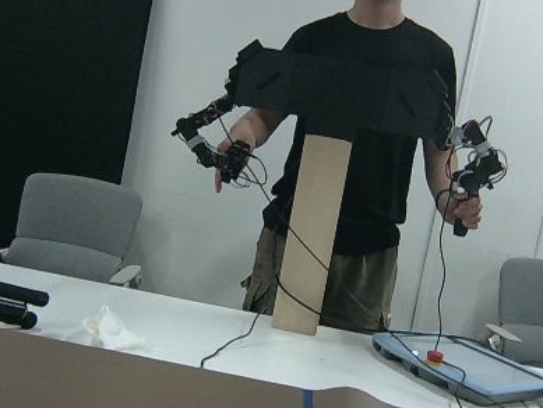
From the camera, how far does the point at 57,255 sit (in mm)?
2282

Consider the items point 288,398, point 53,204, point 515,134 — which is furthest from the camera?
point 515,134

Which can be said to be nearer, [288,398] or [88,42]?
[288,398]

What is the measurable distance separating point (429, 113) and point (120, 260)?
1.382m

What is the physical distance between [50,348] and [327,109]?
758mm

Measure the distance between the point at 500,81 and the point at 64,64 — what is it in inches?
65.18

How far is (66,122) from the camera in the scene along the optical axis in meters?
2.441

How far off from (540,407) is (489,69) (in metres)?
1.695

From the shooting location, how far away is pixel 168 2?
252.3cm

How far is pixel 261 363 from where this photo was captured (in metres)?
1.079

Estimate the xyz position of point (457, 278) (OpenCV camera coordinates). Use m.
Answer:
(0.742, 0.299, 2.590)

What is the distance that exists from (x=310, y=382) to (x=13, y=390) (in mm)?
565

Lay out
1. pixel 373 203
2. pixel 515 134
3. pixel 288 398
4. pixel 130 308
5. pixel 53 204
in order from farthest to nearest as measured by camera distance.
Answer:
pixel 515 134
pixel 53 204
pixel 373 203
pixel 130 308
pixel 288 398

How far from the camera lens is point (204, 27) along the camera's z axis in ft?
8.302

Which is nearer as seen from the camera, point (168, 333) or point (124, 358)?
point (124, 358)

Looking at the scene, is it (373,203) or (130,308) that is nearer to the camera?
(130,308)

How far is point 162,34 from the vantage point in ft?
8.314

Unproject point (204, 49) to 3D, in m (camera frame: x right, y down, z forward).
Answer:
(-0.260, -0.599, 2.537)

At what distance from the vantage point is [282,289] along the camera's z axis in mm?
1304

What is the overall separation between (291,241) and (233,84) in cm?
33.4

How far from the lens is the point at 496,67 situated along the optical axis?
99.07 inches

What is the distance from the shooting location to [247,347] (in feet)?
3.776

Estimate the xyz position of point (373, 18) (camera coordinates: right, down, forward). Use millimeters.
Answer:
(262, -475, 1679)
